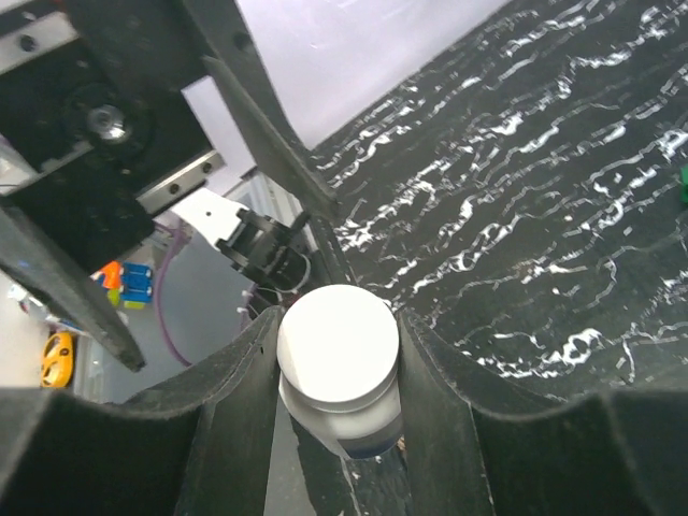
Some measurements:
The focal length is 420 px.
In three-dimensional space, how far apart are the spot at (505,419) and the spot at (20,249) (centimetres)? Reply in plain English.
Taking depth into account, the spot at (505,419) and the spot at (20,249) are 16.2 cm apart.
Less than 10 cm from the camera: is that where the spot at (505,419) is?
Yep.
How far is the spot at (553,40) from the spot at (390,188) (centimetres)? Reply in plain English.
A straight line from the spot at (553,40) to the spot at (390,188) would be 31.8 cm long.
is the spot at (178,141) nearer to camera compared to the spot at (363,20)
Yep.
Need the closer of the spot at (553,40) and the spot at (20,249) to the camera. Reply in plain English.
Weighing the spot at (553,40) against the spot at (20,249) for camera distance, the nearer is the spot at (20,249).
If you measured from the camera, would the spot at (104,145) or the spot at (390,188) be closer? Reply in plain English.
Checking the spot at (104,145) against the spot at (390,188), the one with less depth is the spot at (104,145).
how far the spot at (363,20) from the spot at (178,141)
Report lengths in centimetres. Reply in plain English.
The vector from the spot at (363,20) to the spot at (178,141) has a length of 61.2 cm.
